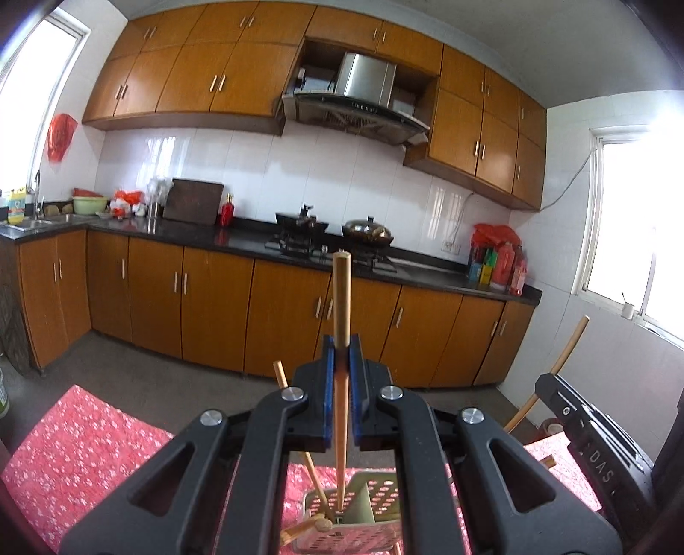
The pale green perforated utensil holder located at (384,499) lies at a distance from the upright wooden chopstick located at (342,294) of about 28.4 centimeters.
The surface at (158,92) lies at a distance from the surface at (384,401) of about 195.2 centimeters.
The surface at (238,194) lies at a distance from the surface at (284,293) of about 86.7 centimeters.
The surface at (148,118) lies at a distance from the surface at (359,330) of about 195.3 centimeters.
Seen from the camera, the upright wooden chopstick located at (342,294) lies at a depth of 9.8 centimeters.
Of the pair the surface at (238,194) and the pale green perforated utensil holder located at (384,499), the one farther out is the surface at (238,194).
